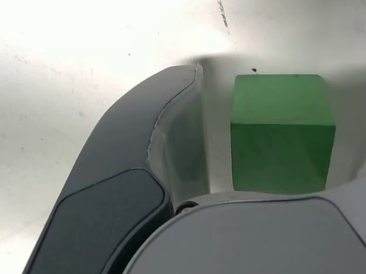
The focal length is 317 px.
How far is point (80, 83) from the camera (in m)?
0.17
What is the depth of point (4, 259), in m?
0.29
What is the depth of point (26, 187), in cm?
22.8
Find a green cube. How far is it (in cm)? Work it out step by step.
Position in the image: (282, 133)
Opposite edges: (230, 132), (334, 135)
Span in the image = √((334 - 230)² + (135 - 132)²) = 104 px
Actual span ≈ 3.9 cm
Depth = focal length × actual span / span in the image = 317 × 3.9 / 104 = 11.9 cm
